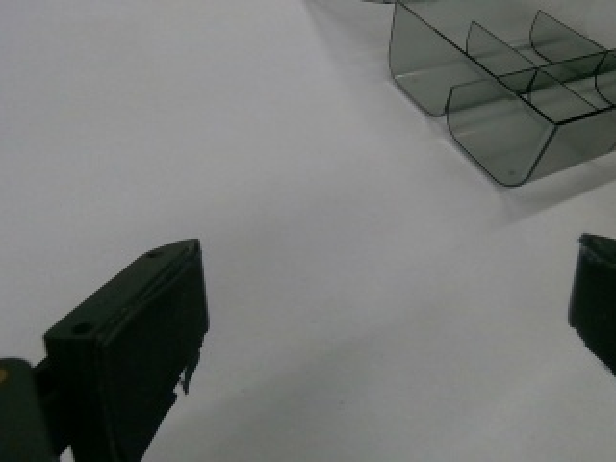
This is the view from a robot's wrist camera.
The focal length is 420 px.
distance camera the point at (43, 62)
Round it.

From the lens, the point at (43, 62) is about 25 cm away.

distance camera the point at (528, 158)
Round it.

From the lens, the point at (528, 158) is about 18 cm away.

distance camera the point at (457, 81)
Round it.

From the lens, the point at (457, 81) is about 20 cm away.

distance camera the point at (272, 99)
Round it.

From the lens, the point at (272, 99) is about 24 cm away.

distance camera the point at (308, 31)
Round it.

From the lens, the point at (308, 31) is about 29 cm away.

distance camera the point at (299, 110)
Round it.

From the lens, the point at (299, 110) is about 23 cm away.

